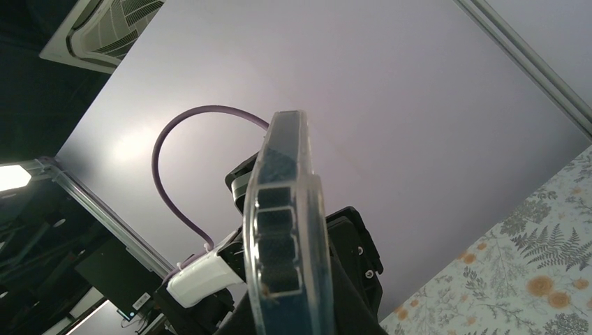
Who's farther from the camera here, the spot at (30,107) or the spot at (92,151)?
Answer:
spot at (30,107)
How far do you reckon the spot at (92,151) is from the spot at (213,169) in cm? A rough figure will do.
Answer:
35
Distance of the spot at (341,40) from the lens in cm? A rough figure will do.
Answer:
71
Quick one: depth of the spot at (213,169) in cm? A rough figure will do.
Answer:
79
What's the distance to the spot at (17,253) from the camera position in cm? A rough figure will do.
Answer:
355
